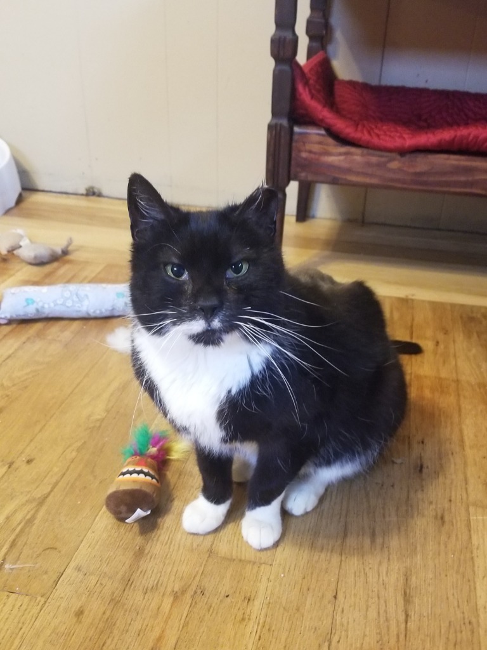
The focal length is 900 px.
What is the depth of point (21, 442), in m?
0.94
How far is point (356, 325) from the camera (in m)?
0.85
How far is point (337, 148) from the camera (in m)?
1.17
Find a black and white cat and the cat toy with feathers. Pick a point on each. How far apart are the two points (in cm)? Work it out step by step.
Black and white cat: at (255, 358), depth ≈ 75.7 cm
Cat toy with feathers: at (141, 474), depth ≈ 84.8 cm
Offset across the image ≈ 15.4 cm
Depth offset = 84.8 - 75.7 = 9.1 cm
Total distance = sqrt(offset across the image^2 + depth offset^2) = sqrt(15.4^2 + 9.1^2) = 17.9 cm
